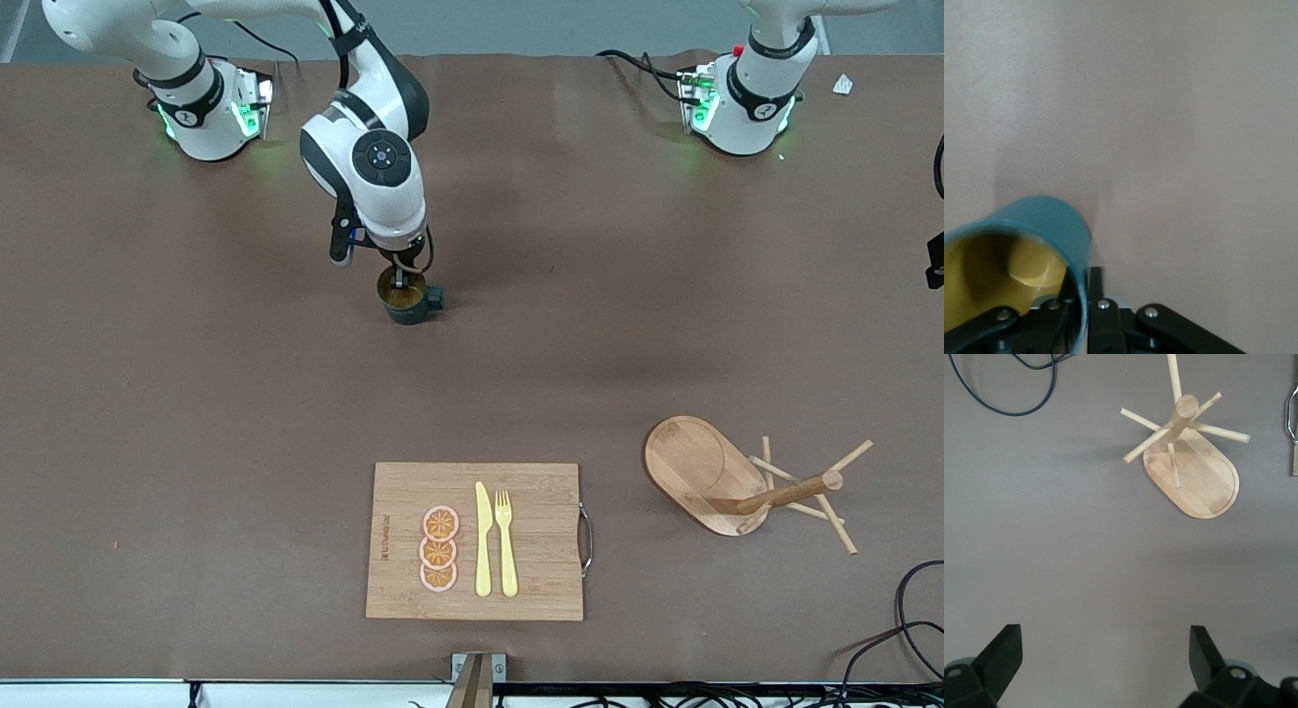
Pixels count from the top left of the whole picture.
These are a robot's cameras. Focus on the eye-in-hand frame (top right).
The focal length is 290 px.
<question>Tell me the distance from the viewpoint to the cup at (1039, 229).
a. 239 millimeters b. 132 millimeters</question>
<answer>b</answer>
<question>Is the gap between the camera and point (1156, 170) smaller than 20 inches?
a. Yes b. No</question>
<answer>a</answer>
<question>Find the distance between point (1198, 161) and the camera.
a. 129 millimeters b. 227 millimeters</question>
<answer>b</answer>
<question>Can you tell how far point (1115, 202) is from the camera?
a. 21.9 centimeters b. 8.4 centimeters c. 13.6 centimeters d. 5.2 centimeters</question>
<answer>a</answer>
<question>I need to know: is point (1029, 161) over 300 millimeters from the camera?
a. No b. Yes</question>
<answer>a</answer>
